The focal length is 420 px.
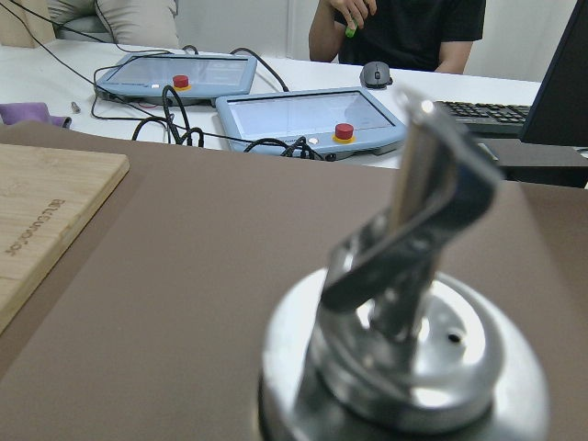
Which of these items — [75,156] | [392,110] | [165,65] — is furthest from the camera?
[165,65]

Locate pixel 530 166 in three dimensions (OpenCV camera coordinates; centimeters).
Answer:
(30.6, -6.8, 55.2)

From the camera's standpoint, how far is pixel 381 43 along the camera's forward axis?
126.2 centimetres

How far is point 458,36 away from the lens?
1.203 metres

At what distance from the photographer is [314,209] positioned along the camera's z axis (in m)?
0.391

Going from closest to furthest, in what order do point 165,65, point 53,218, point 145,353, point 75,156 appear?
point 145,353, point 53,218, point 75,156, point 165,65

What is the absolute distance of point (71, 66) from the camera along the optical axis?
37.94 inches

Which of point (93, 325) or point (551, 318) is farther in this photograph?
point (551, 318)

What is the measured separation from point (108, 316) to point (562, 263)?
35.3 cm

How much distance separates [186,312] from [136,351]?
0.040 m

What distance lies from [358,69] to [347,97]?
0.891 ft

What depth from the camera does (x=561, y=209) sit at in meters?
0.412

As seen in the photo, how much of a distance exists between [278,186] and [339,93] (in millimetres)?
469

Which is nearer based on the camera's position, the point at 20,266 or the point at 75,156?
the point at 20,266

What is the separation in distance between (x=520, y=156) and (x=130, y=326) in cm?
52.7

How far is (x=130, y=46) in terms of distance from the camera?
1.104 metres

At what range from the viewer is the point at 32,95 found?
830mm

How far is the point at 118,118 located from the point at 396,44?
0.859 metres

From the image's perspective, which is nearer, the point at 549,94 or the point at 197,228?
the point at 197,228

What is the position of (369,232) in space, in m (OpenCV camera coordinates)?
(0.032, 0.006, 0.182)

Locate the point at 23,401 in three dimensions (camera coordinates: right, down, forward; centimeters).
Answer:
(-15.0, 10.1, 23.4)

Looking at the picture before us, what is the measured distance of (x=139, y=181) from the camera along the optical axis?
1.354ft

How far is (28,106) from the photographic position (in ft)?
2.194
